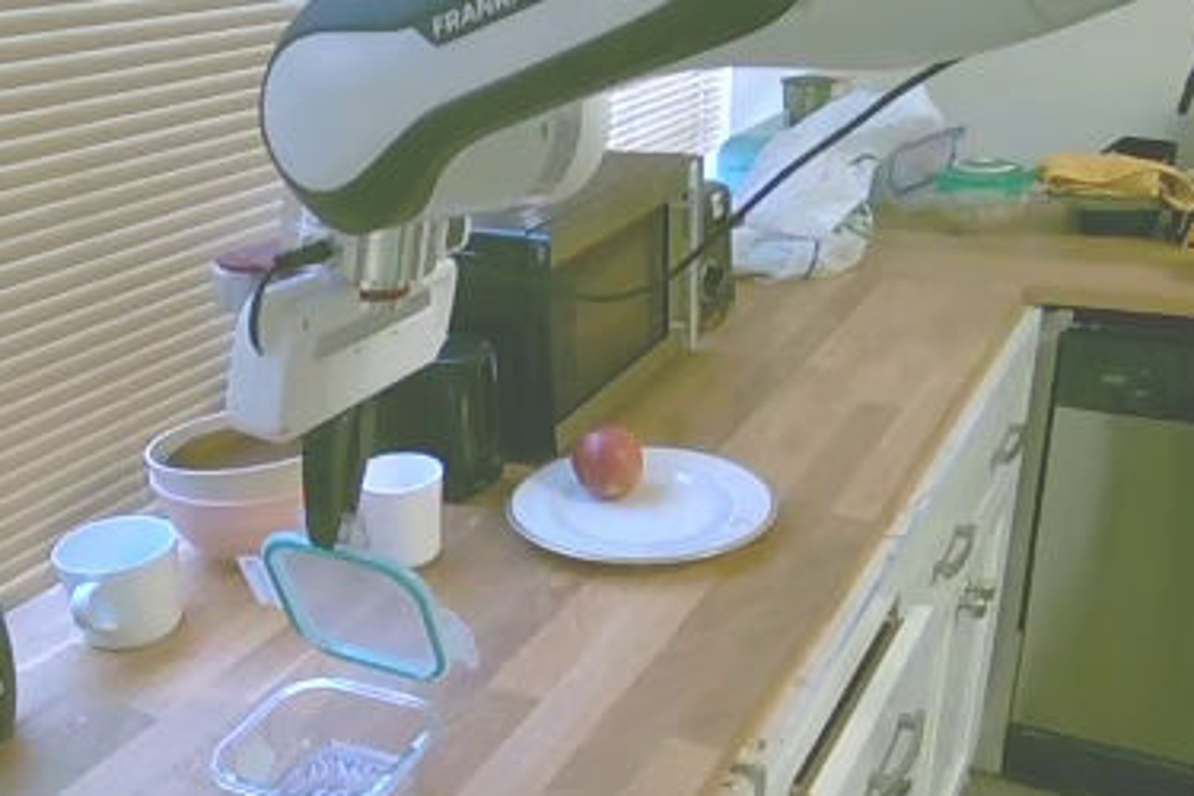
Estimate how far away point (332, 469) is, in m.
0.742
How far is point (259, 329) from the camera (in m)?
0.631
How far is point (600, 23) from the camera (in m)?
0.453
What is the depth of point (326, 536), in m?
0.773
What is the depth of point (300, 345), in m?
0.644
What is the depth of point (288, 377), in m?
0.642
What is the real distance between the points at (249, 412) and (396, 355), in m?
0.131
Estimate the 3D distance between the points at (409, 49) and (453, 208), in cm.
8.4
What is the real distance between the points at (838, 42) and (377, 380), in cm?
35.5
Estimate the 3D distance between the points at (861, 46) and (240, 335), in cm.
32.8
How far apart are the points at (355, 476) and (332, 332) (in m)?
0.116
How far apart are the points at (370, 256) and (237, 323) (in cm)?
8.0
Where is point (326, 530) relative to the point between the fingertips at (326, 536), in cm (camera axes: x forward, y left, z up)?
-1.2, -0.1, 0.4
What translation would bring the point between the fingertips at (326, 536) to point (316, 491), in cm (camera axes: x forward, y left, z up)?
-2.5, 0.3, 2.7
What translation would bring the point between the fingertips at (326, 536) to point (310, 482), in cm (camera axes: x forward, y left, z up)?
-2.7, 0.6, 3.3
